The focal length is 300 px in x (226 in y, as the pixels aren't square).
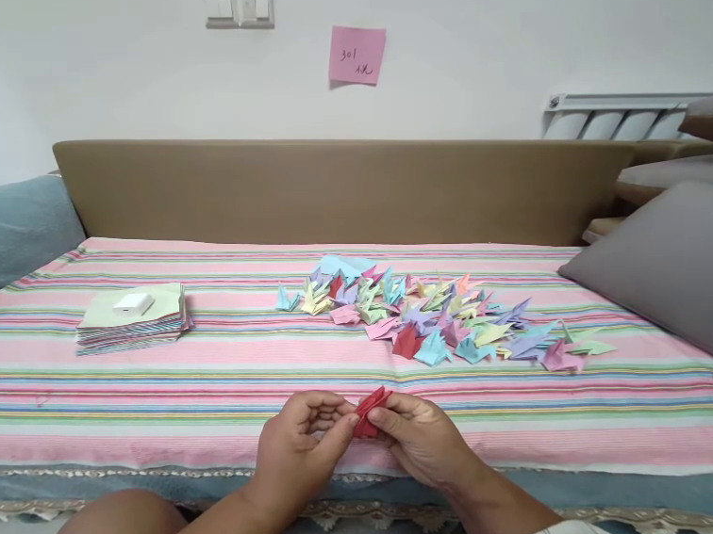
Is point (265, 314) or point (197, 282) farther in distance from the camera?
point (197, 282)

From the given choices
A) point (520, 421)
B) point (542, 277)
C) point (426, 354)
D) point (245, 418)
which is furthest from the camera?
point (542, 277)

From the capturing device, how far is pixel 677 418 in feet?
1.344

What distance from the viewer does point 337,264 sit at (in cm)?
72.1

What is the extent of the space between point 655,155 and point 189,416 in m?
1.331

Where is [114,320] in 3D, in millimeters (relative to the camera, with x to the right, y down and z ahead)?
(-358, 105, 388)

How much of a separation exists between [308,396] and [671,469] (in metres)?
0.428

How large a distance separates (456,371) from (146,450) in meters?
0.417

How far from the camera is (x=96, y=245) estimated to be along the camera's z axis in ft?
2.543

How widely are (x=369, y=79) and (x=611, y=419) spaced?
1.081 meters

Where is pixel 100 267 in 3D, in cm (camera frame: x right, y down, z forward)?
(-63.3, 0.3, 65.5)

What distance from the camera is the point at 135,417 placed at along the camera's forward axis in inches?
12.08

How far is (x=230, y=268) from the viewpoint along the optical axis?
691 millimetres

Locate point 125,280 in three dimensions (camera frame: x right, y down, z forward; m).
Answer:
(-0.524, 0.040, 0.605)

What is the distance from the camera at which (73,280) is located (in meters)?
0.598

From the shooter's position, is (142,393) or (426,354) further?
(426,354)

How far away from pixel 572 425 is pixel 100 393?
0.577m

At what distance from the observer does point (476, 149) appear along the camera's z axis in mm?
964

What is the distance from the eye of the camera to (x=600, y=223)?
927 millimetres

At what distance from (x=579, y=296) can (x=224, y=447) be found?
0.726m

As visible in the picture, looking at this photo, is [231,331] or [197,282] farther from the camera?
[197,282]

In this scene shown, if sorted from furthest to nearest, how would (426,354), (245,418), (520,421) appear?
(426,354) > (520,421) > (245,418)

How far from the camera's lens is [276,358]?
41.6 centimetres
